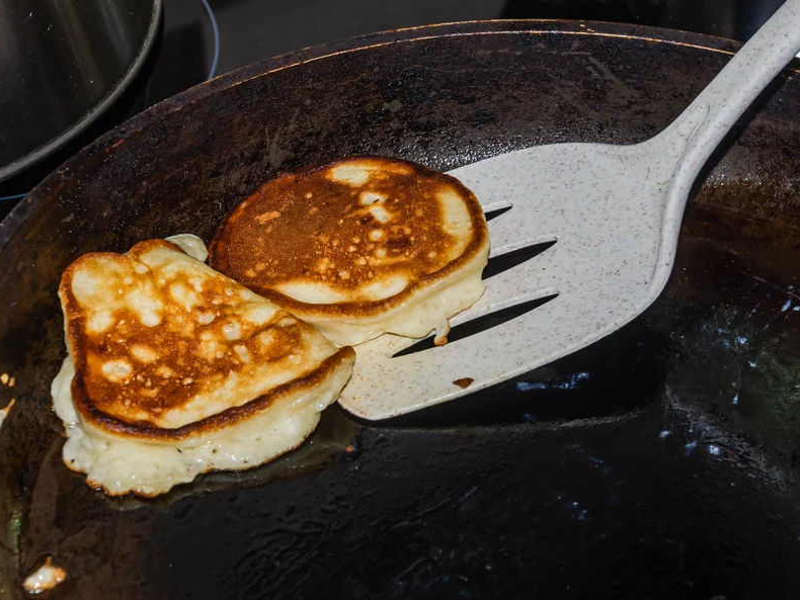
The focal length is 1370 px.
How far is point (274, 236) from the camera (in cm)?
36.6
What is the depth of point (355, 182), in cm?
37.8
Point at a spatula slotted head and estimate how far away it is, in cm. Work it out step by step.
Position in the image: (546, 283)
Endpoints: (366, 417), (670, 156)
Span in the image = √((670 - 366)² + (417 - 156)²) = 401 px
Real span ≈ 10.7 cm
Depth = focal length × real span / span in the image = 1370 × 10.7 / 401 = 36.6 cm
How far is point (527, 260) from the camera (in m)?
0.375
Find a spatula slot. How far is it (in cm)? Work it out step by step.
Position in the image: (480, 325)
Endpoints: (391, 355), (557, 295)
Span in the image = √((557 - 391)² + (355 - 295)²) = 177 px
Real span ≈ 4.7 cm
Depth = focal length × real span / span in the image = 1370 × 4.7 / 177 = 36.4 cm
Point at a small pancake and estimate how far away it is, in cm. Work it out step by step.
Position in the image: (181, 370)
Endpoints: (70, 353), (337, 395)
Span in the image = √((337 - 70)² + (395 - 353)²) = 270 px
Real span ≈ 6.7 cm
Depth = focal length × real span / span in the image = 1370 × 6.7 / 270 = 34.0 cm
